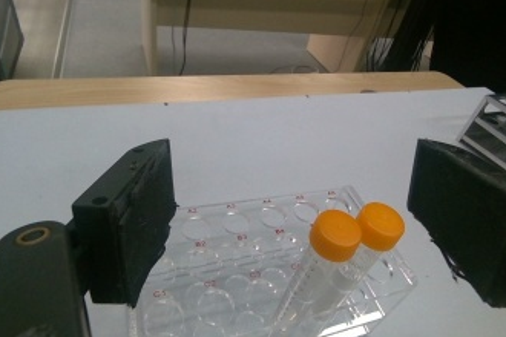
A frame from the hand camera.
The orange cap @ (335, 233) has a width of 1.9 cm.
The depth at the orange cap @ (335, 233) is 14.1 cm.
